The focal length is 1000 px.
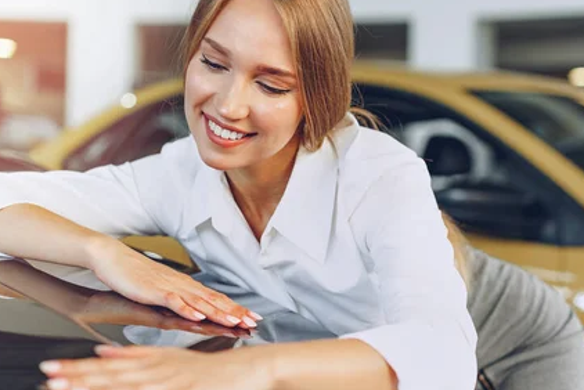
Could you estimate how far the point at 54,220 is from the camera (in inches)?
66.3

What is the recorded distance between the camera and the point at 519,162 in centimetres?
315

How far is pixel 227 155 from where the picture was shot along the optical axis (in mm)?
1605

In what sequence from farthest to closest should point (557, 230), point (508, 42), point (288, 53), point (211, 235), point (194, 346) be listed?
point (508, 42)
point (557, 230)
point (211, 235)
point (288, 53)
point (194, 346)

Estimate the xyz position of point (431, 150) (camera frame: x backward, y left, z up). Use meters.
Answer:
(-3.43, -0.48, 0.15)

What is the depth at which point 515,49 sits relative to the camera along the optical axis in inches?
542

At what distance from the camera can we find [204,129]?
5.31 feet

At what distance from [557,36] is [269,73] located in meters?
12.6

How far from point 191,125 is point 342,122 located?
0.85 feet

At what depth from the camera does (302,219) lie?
1.64 metres

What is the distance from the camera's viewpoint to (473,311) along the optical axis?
2.07 meters

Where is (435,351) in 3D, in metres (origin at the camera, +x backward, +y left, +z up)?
(-1.27, -0.18, -0.20)

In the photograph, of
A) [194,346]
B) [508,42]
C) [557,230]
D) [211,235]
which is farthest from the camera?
[508,42]

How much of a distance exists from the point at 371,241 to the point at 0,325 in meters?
0.59

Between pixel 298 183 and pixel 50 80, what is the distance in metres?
15.3

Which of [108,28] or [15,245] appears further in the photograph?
[108,28]

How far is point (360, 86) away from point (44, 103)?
13791 mm

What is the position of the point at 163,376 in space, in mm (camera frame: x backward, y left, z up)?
(-1063, 136, -193)

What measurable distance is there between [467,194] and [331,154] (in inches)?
61.2

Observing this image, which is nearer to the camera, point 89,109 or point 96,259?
point 96,259

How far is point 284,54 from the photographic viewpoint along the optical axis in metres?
1.53

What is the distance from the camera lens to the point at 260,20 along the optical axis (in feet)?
5.04

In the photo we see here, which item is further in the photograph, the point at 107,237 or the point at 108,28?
the point at 108,28
